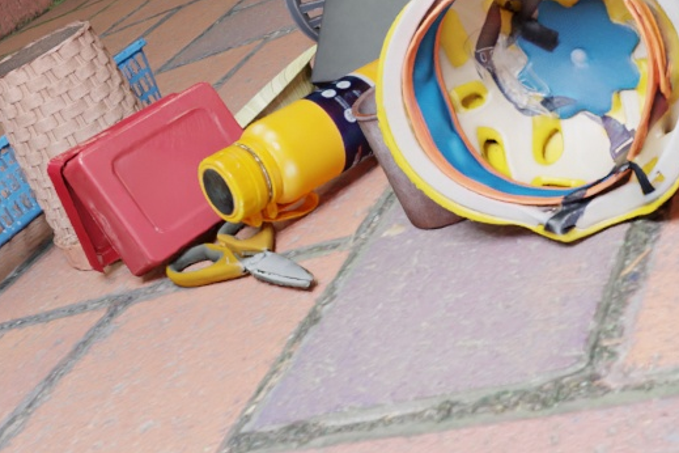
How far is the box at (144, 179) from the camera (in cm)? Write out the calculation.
Endpoints: (71, 225), (241, 130)
True size ≈ 17.9 cm
Apparent size = √((241 − 71)² + (225 − 130)²) = 195 px
Focal length ≈ 1200 px
Depth = focal length × true size ÷ apparent size = 1200 × 17.9 ÷ 195 = 110.2 cm
